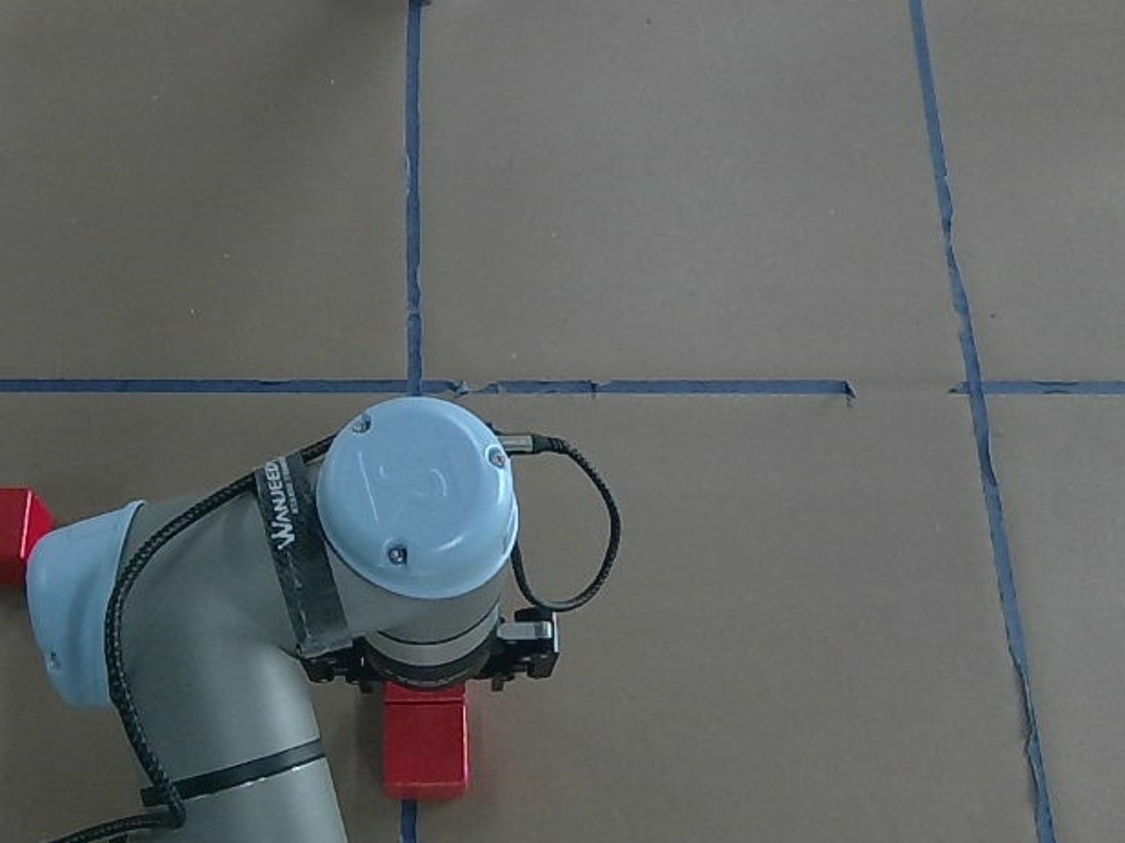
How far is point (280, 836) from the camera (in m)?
0.49
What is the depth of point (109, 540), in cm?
49.2
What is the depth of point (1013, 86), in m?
0.99
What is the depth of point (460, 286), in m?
0.93
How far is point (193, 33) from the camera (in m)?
1.01
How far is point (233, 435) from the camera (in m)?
0.89
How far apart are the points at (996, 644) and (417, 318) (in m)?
0.45
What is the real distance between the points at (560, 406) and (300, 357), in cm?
18.8
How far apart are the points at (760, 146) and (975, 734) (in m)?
0.47
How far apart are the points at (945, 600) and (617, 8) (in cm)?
53.6
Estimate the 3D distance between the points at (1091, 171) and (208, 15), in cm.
69.8
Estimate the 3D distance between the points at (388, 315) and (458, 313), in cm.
5.1
